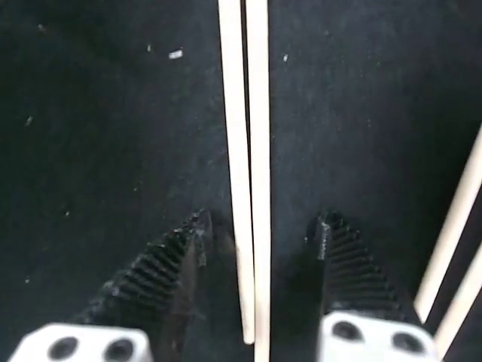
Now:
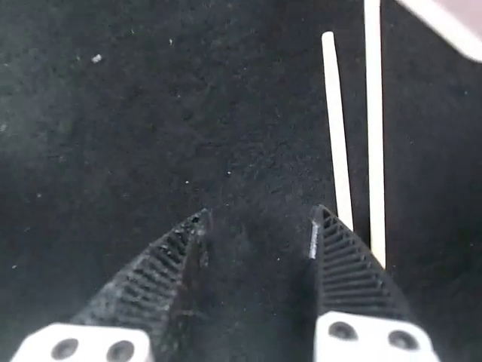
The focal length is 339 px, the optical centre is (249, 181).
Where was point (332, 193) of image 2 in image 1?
[418, 285]
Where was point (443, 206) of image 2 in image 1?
out of view
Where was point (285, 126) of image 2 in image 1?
[395, 201]
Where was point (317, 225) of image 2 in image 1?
on the gripper
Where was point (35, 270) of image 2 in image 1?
[56, 289]
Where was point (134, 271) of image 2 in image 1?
on the gripper
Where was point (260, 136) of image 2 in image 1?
[361, 206]
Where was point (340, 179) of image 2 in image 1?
[434, 274]
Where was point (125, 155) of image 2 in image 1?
[186, 190]
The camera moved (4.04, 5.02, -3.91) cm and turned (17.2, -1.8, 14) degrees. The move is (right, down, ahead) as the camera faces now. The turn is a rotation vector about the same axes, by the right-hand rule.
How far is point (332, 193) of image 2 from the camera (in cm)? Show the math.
Match in image 1: (418, 285)
Lens distortion: small
With the camera's turn undone = (418, 285) rotated by (-17.2, 1.8, -14) degrees = (492, 358)
Shift in y = 358 - 193 = 165 px
Pixels from centre = 358 - 181 = 177 px
Depth = (focal length · move down - pixels from centre · move ahead) / shift = (339 · 5.02 - 177 · (-3.91)) / 165 = (1701.78 - (-692.07)) / 165 = 2393.85 / 165 = 14.5 cm
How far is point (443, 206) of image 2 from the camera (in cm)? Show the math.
Match in image 1: out of view, so can't triangulate
Depth by eye ≈ 14.6 cm
